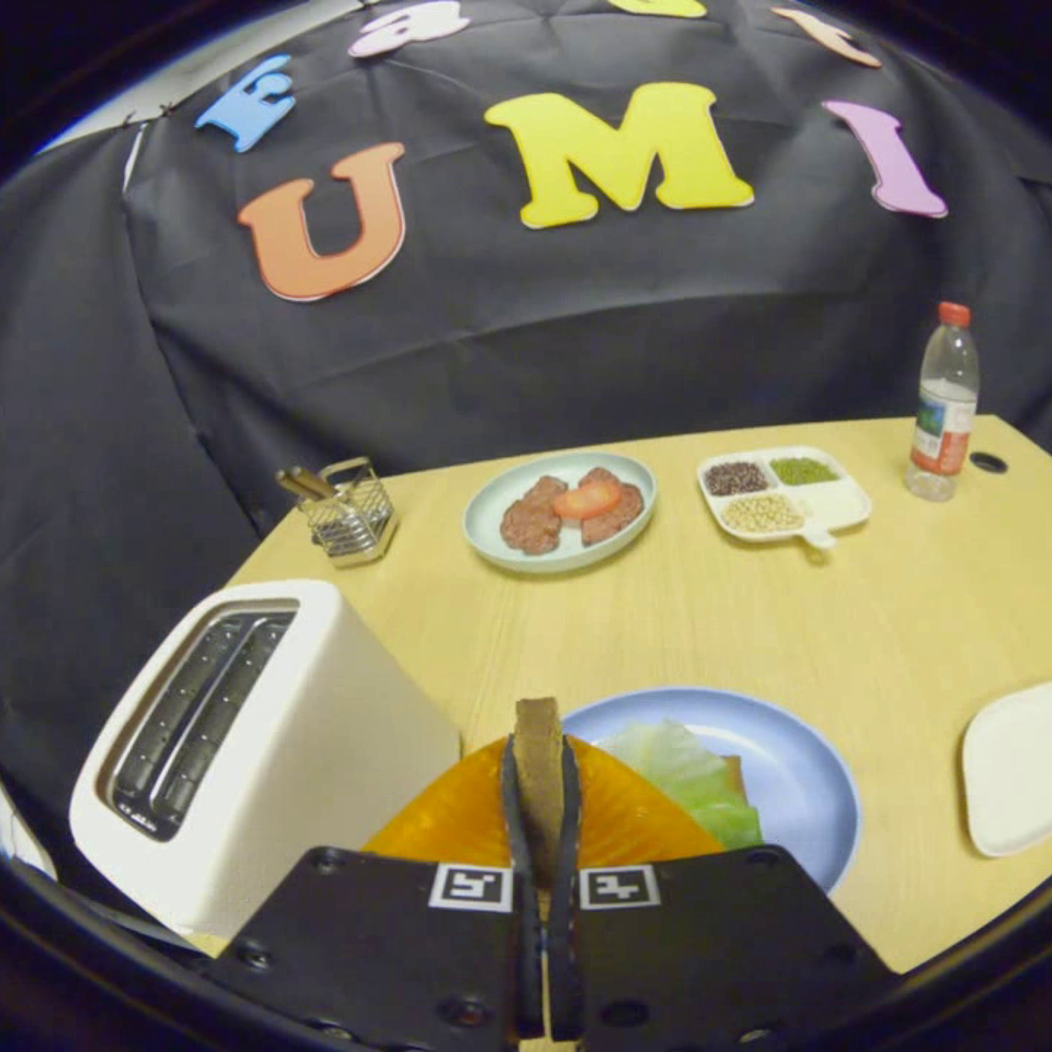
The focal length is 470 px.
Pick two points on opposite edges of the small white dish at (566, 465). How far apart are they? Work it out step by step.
True size ≈ 20.1 cm
Edge pixels: (469, 542), (655, 481)
Size in the image = √((655 − 469)² + (542 − 481)²) = 196 px
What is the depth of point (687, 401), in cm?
69.1
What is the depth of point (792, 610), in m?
0.323
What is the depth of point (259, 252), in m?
0.536
